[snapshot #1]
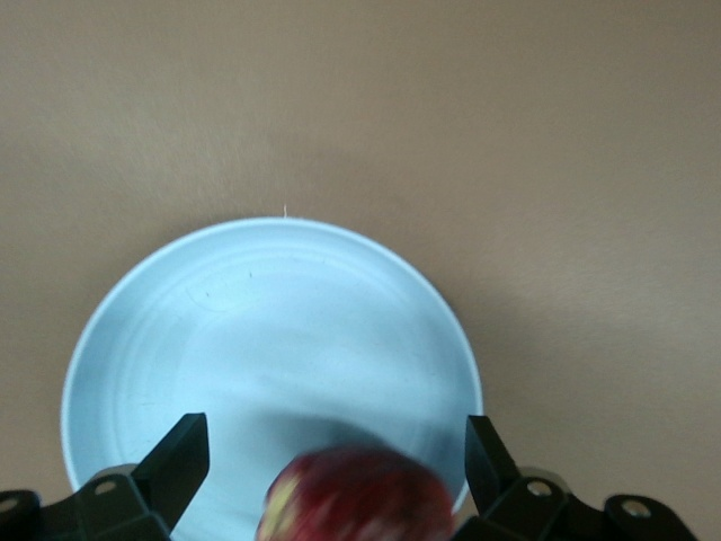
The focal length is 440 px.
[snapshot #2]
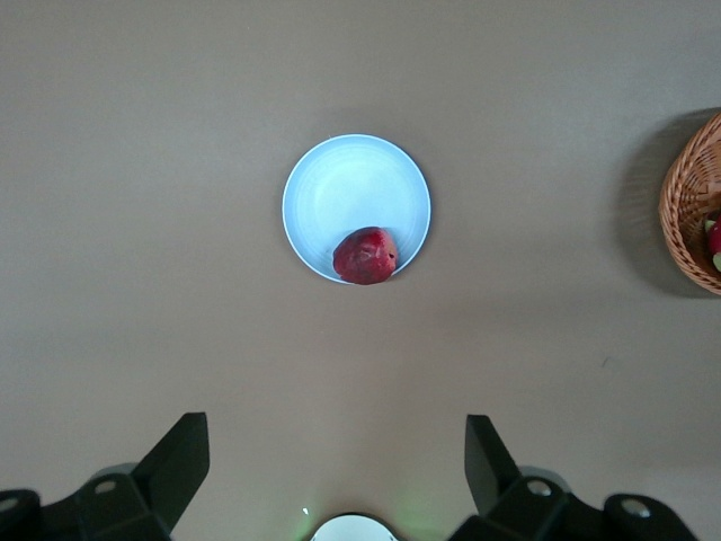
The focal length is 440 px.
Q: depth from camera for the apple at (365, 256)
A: From the lens, the apple at (365, 256) is about 555 millimeters away.
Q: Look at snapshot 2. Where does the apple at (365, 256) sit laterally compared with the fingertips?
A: The left/right displacement of the apple at (365, 256) relative to the tool tip is 11 millimeters right.
